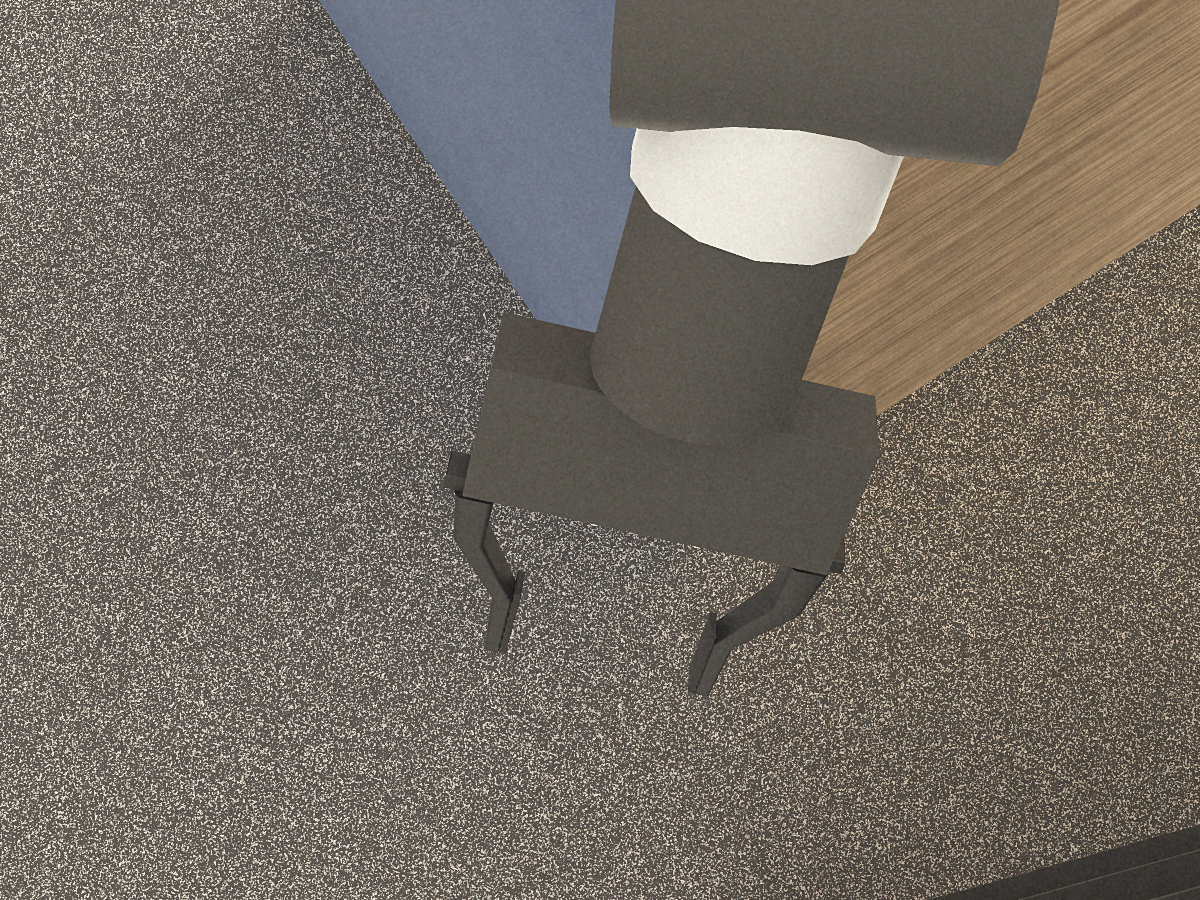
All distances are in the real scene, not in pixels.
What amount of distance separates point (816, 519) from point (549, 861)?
1293 mm

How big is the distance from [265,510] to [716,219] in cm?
146.0

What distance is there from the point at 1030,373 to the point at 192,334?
92.5 cm

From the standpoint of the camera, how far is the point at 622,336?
1.631 feet

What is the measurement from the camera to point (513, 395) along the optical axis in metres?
0.520

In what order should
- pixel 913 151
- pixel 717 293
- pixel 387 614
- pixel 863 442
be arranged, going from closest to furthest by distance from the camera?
pixel 913 151 → pixel 717 293 → pixel 863 442 → pixel 387 614

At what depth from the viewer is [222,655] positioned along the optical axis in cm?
181.6

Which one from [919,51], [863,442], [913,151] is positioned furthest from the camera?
[863,442]

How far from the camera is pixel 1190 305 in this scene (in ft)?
6.229

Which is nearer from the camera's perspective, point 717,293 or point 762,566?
point 717,293

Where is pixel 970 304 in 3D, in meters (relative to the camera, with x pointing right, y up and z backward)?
(0.341, 0.134, -1.579)

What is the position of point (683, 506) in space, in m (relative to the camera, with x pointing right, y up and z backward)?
(0.026, -0.018, -0.544)

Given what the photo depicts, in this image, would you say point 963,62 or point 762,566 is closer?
point 963,62

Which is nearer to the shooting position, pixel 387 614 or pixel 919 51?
pixel 919 51

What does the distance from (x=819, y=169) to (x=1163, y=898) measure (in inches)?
35.64

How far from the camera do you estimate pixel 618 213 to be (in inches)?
47.93

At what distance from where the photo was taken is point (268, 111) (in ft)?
6.427

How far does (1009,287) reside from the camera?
162.8 cm

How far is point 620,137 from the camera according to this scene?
3.562 ft

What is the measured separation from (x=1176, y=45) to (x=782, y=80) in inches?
32.30

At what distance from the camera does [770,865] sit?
69.41 inches

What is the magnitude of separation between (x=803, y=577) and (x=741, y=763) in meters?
1.255

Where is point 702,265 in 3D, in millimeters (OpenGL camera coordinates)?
(28, 50, -466)
